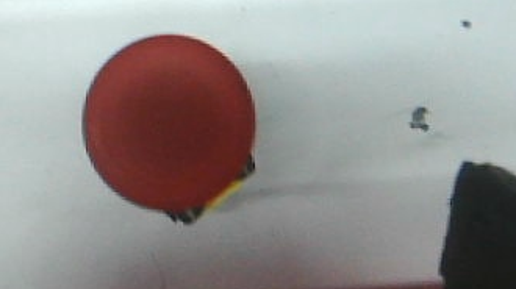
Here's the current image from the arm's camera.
(1) Could a parallel gripper set to 0.9 in close around the red button?
Solution: Nope
(2) Depth reading at the red button?
Solution: Roughly 6.8 in
